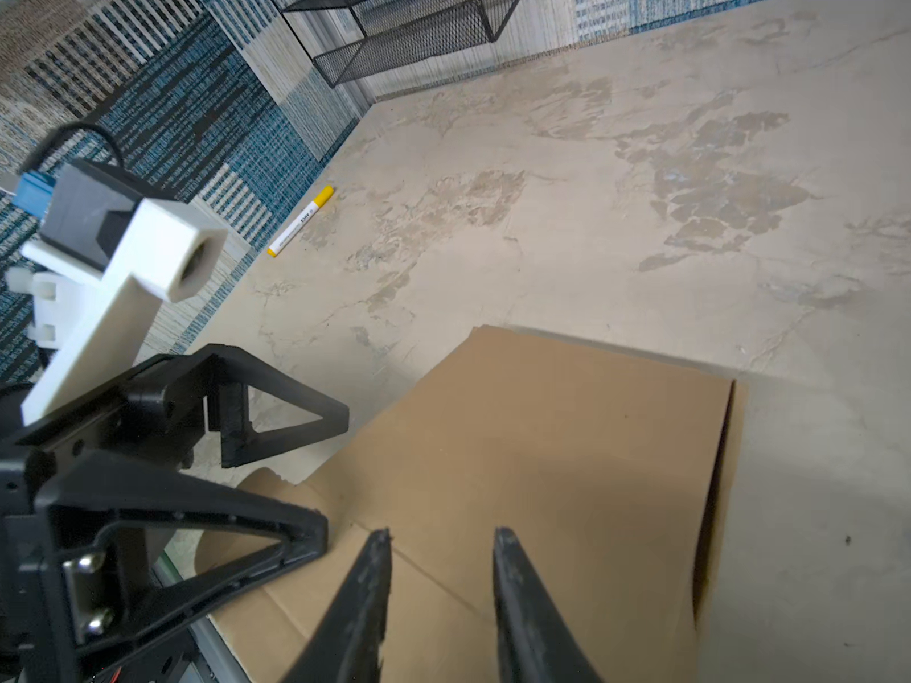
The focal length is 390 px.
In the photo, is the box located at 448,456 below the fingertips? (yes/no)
no
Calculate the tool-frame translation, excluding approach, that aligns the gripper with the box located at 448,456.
right 0.6 cm, down 4.5 cm
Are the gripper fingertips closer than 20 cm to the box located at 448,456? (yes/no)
yes
